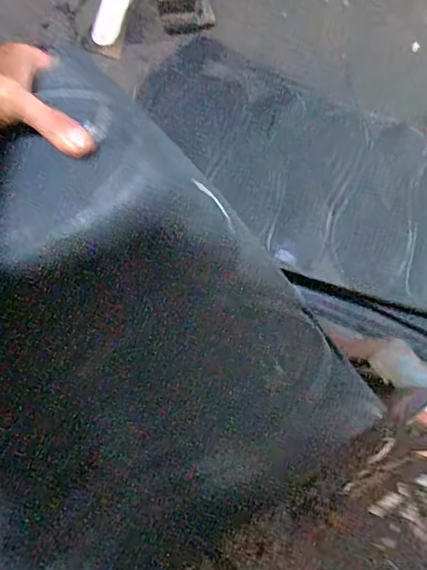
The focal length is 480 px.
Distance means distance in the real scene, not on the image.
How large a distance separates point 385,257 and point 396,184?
0.358ft

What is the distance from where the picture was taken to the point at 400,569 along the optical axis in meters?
0.170

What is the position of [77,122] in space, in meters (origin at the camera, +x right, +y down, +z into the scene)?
(-0.094, -0.111, 0.331)

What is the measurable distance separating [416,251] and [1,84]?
607mm

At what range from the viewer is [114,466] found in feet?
1.038

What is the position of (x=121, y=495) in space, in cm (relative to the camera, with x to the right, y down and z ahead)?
(-6.0, 13.6, 30.5)

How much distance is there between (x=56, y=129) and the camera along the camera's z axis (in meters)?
0.325

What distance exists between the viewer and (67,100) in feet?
1.116

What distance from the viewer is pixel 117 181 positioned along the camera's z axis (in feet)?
1.086

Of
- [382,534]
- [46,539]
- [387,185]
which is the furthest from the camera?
[387,185]

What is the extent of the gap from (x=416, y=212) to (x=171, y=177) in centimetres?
51.1

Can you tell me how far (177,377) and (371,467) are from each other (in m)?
0.159

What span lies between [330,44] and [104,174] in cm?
78.9

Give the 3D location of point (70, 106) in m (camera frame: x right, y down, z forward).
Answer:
(-0.101, -0.125, 0.338)

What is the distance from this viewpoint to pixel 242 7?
937mm

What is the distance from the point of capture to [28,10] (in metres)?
0.928

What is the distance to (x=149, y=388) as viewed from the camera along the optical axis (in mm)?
339

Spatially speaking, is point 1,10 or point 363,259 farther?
point 1,10

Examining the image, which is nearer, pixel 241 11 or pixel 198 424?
pixel 198 424

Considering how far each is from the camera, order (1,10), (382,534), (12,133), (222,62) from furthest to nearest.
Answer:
(1,10) > (222,62) > (12,133) > (382,534)

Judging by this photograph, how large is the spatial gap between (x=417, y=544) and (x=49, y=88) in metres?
0.341

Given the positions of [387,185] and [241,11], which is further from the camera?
[241,11]

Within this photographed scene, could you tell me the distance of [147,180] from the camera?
33.0 cm
